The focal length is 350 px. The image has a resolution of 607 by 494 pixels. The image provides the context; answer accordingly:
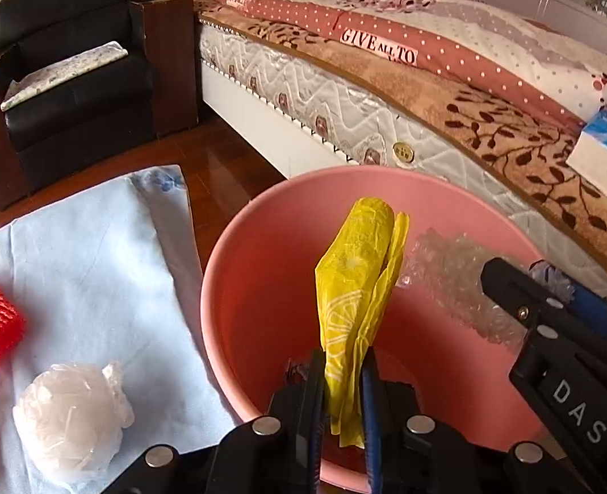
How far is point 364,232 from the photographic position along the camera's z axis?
0.138 meters

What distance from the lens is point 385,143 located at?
1.939ft

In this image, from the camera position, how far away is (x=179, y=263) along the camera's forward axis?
0.755 feet

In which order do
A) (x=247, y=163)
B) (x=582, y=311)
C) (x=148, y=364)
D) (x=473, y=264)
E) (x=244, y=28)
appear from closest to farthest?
(x=582, y=311)
(x=473, y=264)
(x=148, y=364)
(x=244, y=28)
(x=247, y=163)

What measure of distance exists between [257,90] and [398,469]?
0.960m

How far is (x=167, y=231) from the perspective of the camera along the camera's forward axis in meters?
0.250

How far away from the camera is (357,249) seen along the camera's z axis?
134 mm

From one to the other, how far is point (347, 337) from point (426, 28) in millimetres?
604

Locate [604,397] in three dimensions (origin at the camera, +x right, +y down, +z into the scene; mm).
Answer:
(69, 34, 53)

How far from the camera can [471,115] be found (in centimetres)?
44.0

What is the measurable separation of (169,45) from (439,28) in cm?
94.8

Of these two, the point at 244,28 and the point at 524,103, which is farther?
the point at 244,28

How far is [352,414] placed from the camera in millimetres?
97

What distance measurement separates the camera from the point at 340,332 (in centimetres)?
11.1

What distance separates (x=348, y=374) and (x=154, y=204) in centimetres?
22.6

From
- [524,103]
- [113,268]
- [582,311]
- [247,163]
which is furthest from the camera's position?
[247,163]

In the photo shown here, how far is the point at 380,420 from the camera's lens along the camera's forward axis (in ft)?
0.245

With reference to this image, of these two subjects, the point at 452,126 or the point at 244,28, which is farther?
the point at 244,28

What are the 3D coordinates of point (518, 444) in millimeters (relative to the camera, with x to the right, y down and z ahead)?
(48, 44, 59)

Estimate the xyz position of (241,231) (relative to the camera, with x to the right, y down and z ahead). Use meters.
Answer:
(-0.039, -0.010, 0.216)

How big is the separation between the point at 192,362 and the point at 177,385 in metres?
0.017

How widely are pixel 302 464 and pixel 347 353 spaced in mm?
45

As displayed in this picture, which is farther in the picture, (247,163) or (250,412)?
(247,163)
